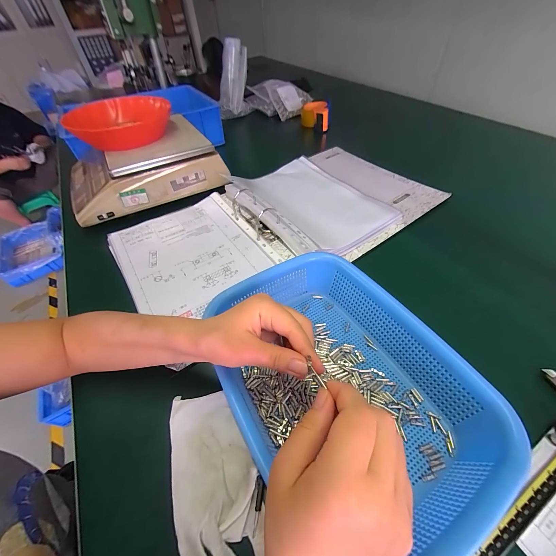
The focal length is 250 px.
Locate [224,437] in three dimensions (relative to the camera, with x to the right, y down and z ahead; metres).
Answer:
(-0.058, 0.172, 0.271)

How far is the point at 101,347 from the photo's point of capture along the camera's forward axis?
10.50 inches

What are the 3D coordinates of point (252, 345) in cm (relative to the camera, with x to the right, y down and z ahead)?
(-2.1, 5.5, 20.4)

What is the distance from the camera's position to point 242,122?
3.018 feet

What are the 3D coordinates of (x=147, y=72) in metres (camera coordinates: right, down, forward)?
(-0.475, -0.746, 0.916)

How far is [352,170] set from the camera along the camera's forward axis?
659mm

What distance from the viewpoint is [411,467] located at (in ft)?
0.82

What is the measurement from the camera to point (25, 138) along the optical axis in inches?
49.84

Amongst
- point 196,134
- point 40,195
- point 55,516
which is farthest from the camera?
point 40,195

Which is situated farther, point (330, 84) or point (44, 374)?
point (330, 84)

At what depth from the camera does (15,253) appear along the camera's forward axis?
52.74 inches

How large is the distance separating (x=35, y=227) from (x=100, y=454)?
63.71 inches

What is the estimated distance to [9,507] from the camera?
0.18m

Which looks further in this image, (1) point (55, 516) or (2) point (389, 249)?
(2) point (389, 249)

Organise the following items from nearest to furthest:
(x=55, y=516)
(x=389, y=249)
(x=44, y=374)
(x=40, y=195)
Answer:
(x=55, y=516) → (x=44, y=374) → (x=389, y=249) → (x=40, y=195)

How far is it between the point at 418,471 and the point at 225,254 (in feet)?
1.26

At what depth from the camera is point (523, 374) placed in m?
0.30

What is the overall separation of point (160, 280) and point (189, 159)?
0.26m

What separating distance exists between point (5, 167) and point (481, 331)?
180.0 centimetres

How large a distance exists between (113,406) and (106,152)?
46.5cm

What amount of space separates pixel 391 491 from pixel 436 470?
6.38 inches

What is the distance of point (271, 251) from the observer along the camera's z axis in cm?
44.2

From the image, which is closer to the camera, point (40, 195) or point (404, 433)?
point (404, 433)
